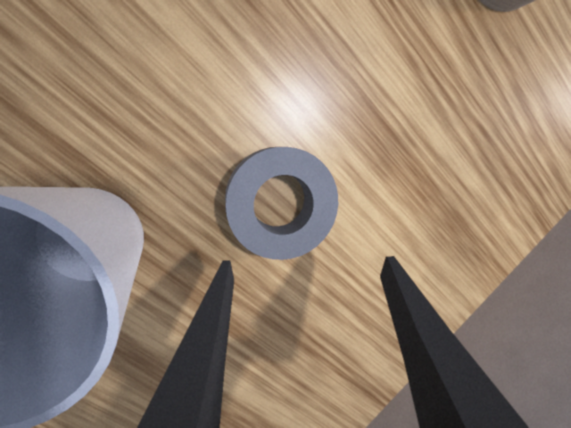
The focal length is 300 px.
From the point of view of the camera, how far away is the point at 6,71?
0.453 feet

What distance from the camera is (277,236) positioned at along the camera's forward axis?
0.530ft

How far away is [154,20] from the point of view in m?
0.15

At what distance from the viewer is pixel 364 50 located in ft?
0.56

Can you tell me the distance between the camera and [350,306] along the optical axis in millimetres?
203

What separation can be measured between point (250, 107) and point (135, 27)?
0.06 meters

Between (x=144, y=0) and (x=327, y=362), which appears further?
(x=327, y=362)

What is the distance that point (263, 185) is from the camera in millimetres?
174

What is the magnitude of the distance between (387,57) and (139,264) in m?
0.18

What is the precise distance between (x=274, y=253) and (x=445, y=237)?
0.404 feet

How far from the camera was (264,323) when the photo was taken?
192mm

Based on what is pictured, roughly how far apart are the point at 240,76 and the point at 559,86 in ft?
0.69

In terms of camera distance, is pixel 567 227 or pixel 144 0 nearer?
pixel 144 0

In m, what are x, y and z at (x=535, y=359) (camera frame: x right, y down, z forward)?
(0.386, 0.225, 0.470)

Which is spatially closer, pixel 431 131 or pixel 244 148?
pixel 244 148

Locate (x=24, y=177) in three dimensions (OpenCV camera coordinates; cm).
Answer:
(-12.7, -1.8, 14.8)

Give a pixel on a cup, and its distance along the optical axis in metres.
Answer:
(61, 294), 0.146 metres

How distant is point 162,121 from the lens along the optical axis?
0.16m
